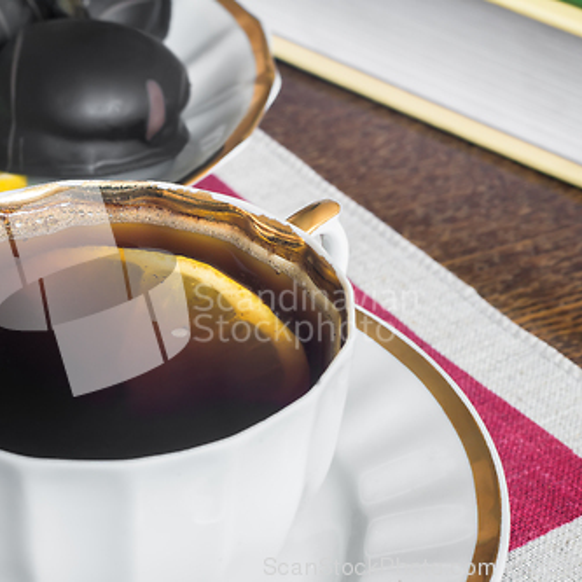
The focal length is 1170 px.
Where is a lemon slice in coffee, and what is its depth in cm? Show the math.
Pixel: (221, 336)
Opposite edges: (123, 254), (292, 397)
Apparent size = √((292 - 123)² + (397 - 254)²) = 221 px
Actual size ≈ 3.6 cm
Depth = focal length · actual size / apparent size = 1170 · 3.6 / 221 = 19.1 cm
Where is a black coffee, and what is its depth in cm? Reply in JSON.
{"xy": [128, 413], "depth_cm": 17.2}
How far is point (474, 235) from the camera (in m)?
0.285
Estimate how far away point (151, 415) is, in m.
0.172
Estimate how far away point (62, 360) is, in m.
0.181
